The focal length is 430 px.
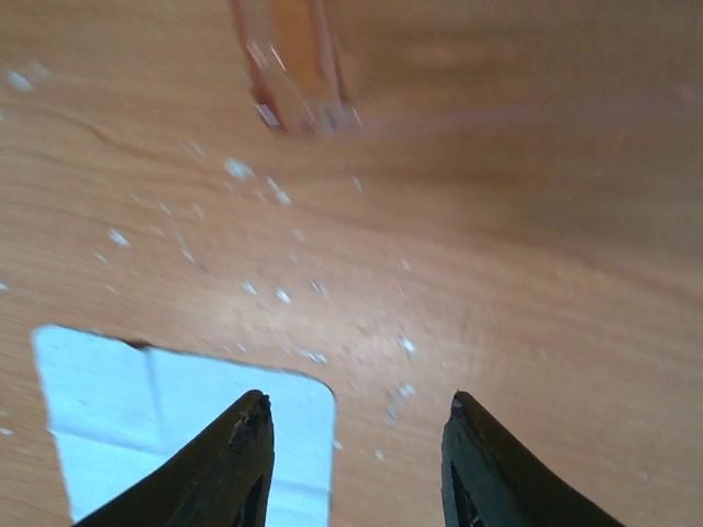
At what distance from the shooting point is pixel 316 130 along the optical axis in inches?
4.94

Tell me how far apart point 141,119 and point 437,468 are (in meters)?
0.158

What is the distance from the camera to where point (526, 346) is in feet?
0.439

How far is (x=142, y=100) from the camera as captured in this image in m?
0.134

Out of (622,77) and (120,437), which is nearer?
(622,77)

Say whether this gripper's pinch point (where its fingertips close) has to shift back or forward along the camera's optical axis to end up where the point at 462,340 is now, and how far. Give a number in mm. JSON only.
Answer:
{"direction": "forward", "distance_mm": 42}

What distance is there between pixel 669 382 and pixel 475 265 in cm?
6.8

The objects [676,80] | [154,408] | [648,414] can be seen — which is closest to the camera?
[676,80]

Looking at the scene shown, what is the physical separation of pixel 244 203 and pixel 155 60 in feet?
0.164

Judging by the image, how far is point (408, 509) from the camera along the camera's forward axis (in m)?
0.168

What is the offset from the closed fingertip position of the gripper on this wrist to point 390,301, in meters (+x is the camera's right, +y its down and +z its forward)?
(0.011, -0.020, 0.043)

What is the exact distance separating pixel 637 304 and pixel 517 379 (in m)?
0.042

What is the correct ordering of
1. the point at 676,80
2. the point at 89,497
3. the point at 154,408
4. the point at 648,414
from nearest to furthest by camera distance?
1. the point at 676,80
2. the point at 648,414
3. the point at 154,408
4. the point at 89,497

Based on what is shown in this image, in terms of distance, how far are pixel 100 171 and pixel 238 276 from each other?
59 millimetres

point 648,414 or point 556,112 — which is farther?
point 648,414

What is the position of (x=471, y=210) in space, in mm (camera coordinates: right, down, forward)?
(35, -15, 123)

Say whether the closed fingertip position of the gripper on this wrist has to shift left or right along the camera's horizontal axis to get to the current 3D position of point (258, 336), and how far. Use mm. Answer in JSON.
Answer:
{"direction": "left", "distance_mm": 35}

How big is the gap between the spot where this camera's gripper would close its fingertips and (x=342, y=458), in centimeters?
8.3

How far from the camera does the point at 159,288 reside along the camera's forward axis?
0.517 feet

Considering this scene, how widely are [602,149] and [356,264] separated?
0.075 m

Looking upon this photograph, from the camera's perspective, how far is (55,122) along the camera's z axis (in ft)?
0.471

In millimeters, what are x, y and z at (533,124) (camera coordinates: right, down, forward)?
(48, -36, 112)

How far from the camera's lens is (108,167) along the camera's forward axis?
0.145 metres

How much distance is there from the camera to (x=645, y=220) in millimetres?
114

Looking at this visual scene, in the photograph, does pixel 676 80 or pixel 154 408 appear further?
pixel 154 408

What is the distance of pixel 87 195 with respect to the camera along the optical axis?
0.495 ft

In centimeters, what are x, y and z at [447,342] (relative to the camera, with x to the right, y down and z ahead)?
(3.1, 2.6, 13.9)
